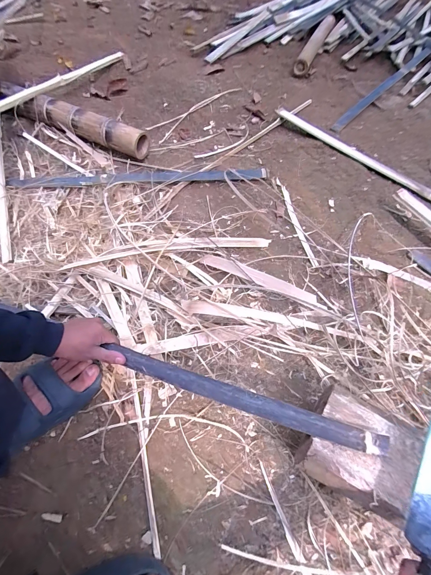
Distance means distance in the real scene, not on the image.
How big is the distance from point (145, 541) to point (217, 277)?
0.49m

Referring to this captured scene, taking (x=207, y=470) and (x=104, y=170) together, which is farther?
(x=104, y=170)

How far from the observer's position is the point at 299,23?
4.334 feet

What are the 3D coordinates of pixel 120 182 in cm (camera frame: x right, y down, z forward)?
(-26.2, -28.8, 76.2)

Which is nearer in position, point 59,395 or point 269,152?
point 59,395

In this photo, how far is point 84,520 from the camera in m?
0.44

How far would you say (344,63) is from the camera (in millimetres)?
1222

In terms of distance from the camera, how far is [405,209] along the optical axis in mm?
763

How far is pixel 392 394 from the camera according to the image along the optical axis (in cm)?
51.0

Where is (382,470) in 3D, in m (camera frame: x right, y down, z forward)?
(0.216, 0.235, 0.357)

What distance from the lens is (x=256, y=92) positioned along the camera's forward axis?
1.05 m

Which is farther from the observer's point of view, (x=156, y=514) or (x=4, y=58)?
(x=4, y=58)

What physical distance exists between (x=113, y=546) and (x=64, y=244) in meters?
0.61

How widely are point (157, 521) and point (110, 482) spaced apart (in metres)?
0.10

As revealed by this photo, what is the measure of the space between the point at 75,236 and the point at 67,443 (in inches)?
18.11

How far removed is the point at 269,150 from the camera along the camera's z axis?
87.6 cm

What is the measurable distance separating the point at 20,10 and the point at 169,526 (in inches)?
83.48

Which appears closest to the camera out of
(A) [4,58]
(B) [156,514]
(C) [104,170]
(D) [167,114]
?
(B) [156,514]

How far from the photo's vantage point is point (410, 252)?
0.68 meters

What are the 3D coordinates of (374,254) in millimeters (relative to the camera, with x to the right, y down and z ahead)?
(397, -84, 694)

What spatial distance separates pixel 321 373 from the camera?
1.728ft

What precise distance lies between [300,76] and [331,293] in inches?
38.14

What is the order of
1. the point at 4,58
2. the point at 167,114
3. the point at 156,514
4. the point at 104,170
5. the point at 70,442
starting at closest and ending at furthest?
the point at 156,514
the point at 70,442
the point at 104,170
the point at 167,114
the point at 4,58
